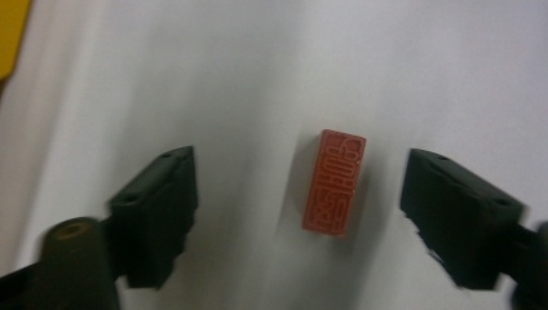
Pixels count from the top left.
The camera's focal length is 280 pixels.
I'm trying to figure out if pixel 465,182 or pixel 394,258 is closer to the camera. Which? I'd say pixel 465,182.
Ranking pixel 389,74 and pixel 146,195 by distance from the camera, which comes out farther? Pixel 389,74.
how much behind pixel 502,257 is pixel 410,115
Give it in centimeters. Depth difference is 5.2 cm.
